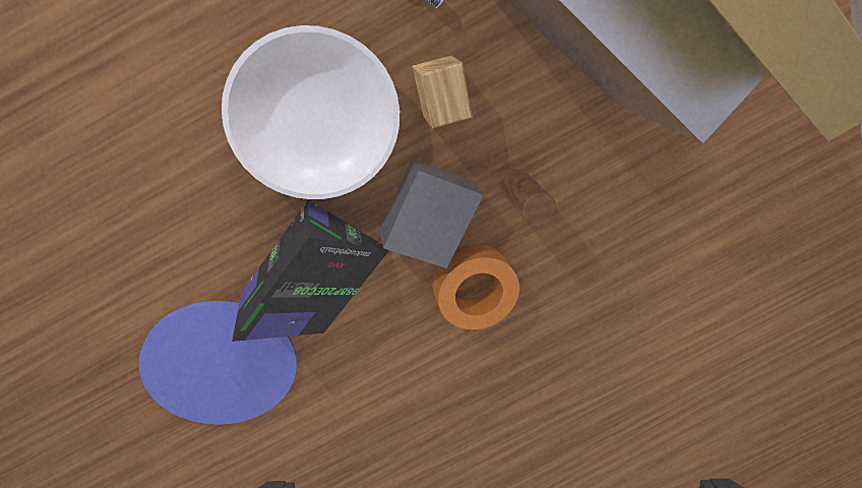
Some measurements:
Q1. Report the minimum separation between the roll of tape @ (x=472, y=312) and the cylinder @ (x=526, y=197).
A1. Approx. 3.5cm.

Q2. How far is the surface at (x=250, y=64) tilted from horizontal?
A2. Approx. 54°.

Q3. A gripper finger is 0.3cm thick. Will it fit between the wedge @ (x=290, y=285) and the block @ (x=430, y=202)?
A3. Yes.

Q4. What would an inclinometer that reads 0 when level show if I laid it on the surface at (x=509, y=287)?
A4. Approx. 0°.

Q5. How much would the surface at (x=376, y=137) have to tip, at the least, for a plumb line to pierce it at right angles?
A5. Approx. 46°.

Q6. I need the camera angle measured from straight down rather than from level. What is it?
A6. Approx. 29°.

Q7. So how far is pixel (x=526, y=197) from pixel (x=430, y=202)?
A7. Approx. 5.4cm.

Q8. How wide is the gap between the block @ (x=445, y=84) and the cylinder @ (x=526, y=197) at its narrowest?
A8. Approx. 5.2cm.

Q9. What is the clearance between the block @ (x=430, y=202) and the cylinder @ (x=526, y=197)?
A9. Approx. 1.8cm.

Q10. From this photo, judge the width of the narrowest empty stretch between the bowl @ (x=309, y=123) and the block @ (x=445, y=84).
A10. Approx. 1.3cm.

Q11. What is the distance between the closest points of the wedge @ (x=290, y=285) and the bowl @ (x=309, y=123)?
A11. Approx. 0.8cm.

